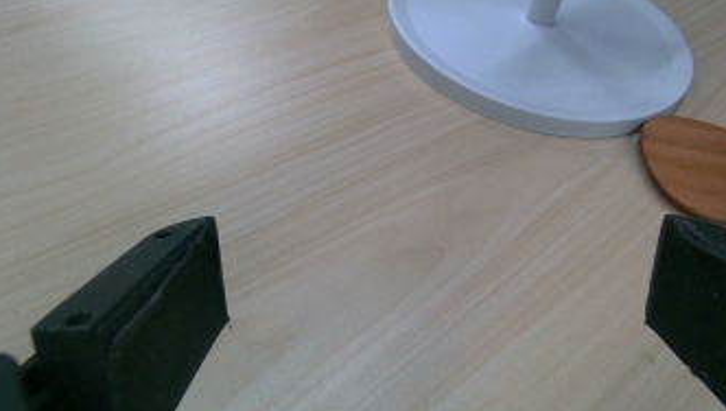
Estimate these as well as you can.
### Out of point <687, 9> and point <248, 77>, which is closer in? Format: JSON
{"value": "point <248, 77>"}

### Between point <79, 298> and point <650, 73>, which is further from where the shot was taken? Format: JSON
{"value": "point <650, 73>"}

### how far is point <650, 73> from point <427, 162> in real life
Measure in metres. Format: JSON
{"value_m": 0.167}

### What's the depth of point <558, 372> in this frame in metres? Format: JSON
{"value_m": 0.176}

### Please tell me the depth of point <493, 84> as seen from the camera. Measure in metres. Format: JSON
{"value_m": 0.266}

### For this image, determine the depth of point <427, 162>. Measure in metres. Format: JSON
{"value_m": 0.238}

